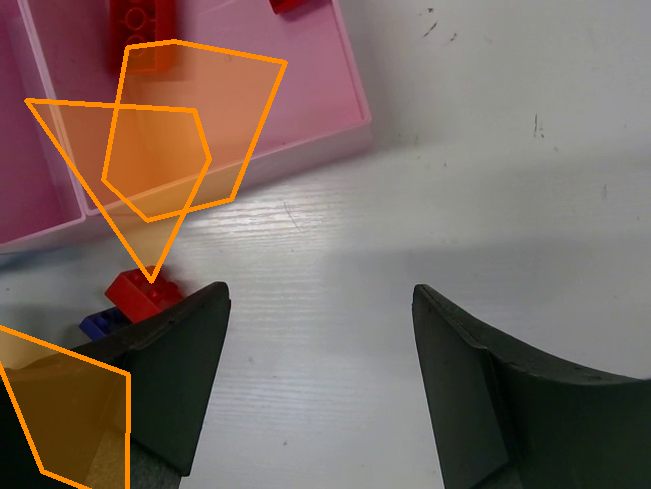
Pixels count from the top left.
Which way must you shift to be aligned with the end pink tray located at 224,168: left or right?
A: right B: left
B
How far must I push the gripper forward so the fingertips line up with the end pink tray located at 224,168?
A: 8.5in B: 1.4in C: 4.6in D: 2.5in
D
